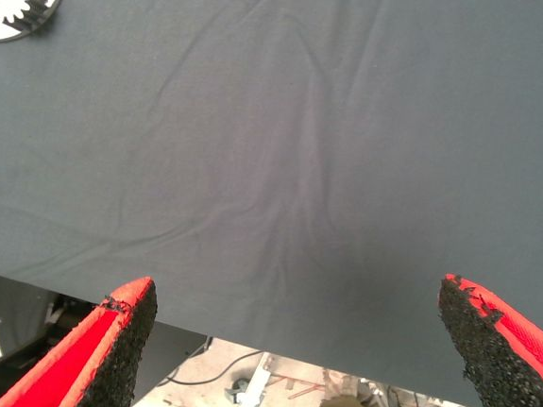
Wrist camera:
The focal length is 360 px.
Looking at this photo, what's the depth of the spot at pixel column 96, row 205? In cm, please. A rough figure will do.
~35 cm
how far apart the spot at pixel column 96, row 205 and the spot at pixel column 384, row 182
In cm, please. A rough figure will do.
~28 cm
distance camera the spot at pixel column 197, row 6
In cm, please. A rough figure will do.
~32 cm
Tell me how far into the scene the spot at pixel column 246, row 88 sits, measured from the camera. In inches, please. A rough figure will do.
~13 in
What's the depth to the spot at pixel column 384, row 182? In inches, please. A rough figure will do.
~14 in
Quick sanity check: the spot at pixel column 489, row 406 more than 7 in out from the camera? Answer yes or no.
no
